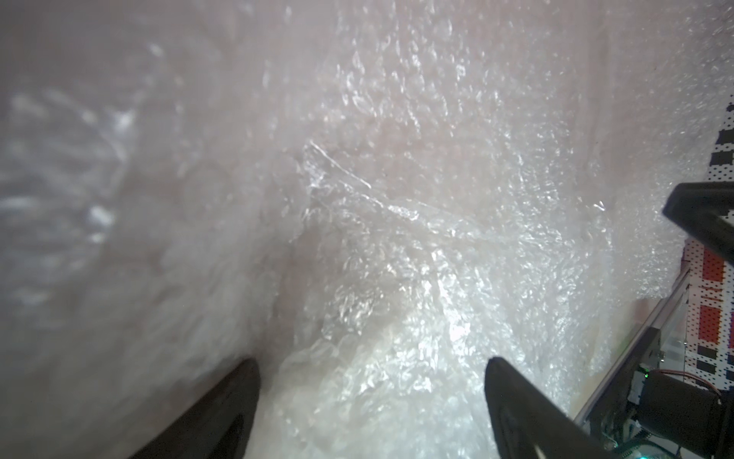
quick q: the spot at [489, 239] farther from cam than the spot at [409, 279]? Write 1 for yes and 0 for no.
1
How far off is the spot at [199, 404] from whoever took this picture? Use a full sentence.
The z-distance from the camera to the spot at [199, 404] is 7.2 centimeters.
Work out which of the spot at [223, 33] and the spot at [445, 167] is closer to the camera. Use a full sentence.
Comparing the spot at [223, 33] and the spot at [445, 167], the smaller distance from the camera belongs to the spot at [223, 33].
